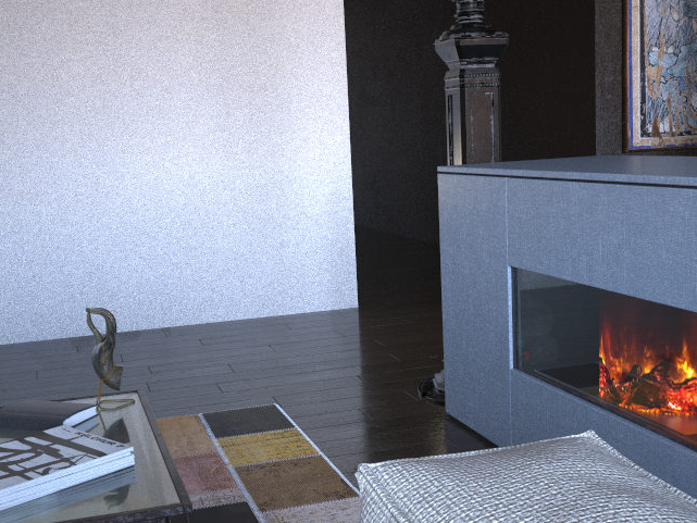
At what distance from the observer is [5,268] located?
479cm

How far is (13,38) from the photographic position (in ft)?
15.4

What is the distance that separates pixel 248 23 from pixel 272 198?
912 mm

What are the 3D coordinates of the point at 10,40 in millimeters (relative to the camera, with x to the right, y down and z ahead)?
(-1644, -1072, 4683)

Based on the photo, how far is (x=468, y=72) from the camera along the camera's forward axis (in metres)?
3.34

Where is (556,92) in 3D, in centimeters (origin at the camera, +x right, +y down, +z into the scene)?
(129, -105, 610)

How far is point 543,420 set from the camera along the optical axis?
2601mm

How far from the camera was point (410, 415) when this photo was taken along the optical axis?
328 cm

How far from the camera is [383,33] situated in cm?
895

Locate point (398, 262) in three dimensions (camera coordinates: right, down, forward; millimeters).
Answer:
(367, 9, 7124)

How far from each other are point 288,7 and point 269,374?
2121mm

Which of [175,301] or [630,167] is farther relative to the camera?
[175,301]

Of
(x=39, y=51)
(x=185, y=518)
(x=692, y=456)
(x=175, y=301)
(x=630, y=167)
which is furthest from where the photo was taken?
(x=175, y=301)

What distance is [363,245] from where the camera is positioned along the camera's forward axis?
27.3 ft

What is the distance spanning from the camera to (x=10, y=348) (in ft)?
15.5

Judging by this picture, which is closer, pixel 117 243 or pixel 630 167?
pixel 630 167

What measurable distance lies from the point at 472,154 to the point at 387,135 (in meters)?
5.74

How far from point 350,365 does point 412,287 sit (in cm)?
199

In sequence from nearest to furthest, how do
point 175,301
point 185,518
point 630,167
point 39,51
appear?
point 185,518, point 630,167, point 39,51, point 175,301

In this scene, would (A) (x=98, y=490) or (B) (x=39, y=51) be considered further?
(B) (x=39, y=51)

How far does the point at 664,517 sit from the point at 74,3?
4.56 metres

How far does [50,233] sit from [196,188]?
2.54ft

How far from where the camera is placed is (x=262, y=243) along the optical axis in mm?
5177
